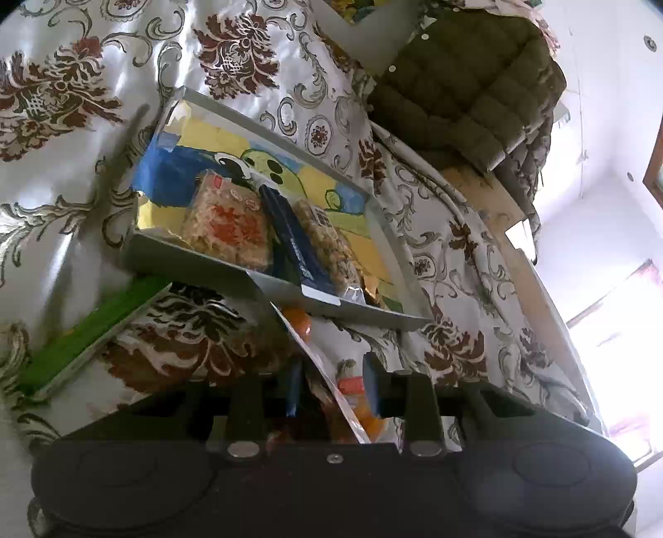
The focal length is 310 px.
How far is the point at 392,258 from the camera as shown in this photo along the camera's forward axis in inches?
17.87

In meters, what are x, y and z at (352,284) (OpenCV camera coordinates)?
(0.016, -0.001, 0.291)

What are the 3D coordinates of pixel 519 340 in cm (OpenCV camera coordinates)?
(32.9, 9.9, 48.1)

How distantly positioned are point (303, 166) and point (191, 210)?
0.829 feet

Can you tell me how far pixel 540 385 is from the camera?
0.446 m

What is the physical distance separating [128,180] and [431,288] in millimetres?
426

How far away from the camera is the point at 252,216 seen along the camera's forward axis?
25.8 cm

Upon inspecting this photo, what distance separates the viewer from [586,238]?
2128 mm

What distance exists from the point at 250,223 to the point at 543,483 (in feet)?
0.835

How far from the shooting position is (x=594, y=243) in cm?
206.5

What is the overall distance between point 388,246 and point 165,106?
361 mm

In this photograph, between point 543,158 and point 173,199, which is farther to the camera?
point 543,158

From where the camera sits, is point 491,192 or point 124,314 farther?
point 491,192

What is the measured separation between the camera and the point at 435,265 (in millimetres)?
494

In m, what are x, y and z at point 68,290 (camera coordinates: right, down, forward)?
(-0.144, 0.003, 0.121)

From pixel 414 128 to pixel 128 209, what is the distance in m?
0.704

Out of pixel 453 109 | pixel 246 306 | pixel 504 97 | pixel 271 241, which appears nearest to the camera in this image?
pixel 246 306

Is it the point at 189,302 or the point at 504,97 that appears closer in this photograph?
the point at 189,302

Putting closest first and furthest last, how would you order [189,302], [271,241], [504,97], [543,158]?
[189,302], [271,241], [504,97], [543,158]

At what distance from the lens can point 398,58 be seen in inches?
26.23

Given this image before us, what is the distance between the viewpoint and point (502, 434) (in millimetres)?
63

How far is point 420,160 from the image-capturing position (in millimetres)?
659

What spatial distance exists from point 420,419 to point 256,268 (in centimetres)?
18.0
